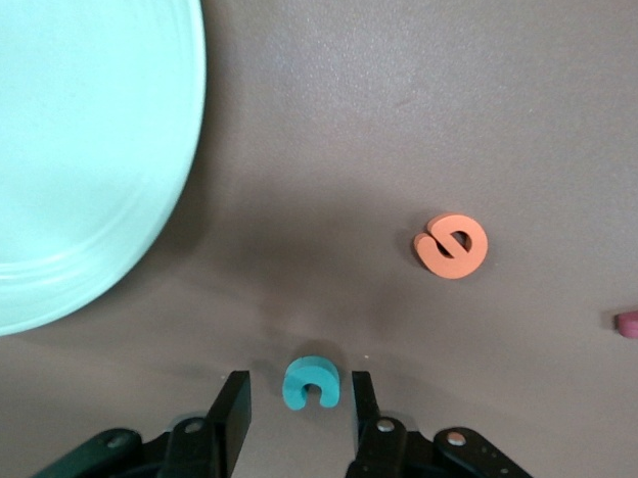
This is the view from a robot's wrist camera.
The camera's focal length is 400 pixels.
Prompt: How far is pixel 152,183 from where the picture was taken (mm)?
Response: Around 141 mm.

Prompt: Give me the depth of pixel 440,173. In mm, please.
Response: Around 153 mm.

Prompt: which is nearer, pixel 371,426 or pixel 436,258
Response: Pixel 371,426.

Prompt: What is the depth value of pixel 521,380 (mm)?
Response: Around 171 mm.

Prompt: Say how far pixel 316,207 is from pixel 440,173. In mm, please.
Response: Around 50 mm.

